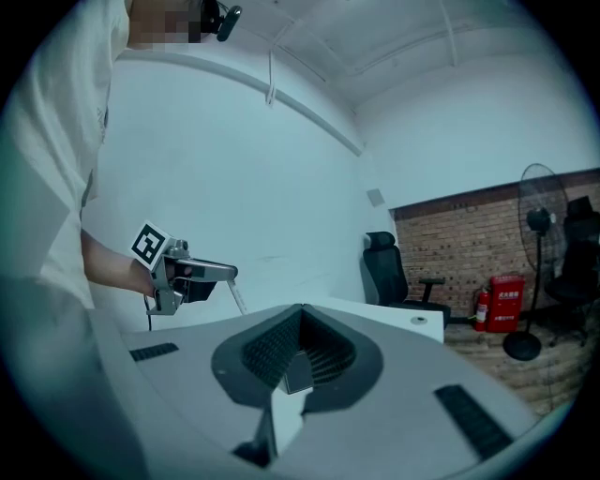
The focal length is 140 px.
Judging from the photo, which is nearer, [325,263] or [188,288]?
[188,288]

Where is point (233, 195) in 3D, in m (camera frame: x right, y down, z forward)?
(-0.275, -0.173, 0.527)

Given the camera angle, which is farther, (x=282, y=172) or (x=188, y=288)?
(x=282, y=172)

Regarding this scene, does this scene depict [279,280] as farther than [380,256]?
No

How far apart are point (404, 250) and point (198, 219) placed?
1870mm

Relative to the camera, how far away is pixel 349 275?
998mm

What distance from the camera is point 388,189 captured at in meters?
1.425

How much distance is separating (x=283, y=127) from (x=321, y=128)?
492mm

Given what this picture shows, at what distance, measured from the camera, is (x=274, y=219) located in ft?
2.108

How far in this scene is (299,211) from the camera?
0.753 metres

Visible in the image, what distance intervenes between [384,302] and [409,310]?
24.65 inches

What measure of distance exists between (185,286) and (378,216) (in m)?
1.729

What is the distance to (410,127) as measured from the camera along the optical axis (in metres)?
1.129

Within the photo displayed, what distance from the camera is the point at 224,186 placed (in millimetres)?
504

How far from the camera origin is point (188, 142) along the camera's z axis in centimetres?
40.8

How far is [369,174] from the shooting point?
4.680 ft

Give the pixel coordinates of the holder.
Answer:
(290, 371)

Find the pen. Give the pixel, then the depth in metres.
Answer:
(236, 296), 0.250 metres

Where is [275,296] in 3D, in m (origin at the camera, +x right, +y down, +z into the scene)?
(-0.118, 0.257, 0.591)
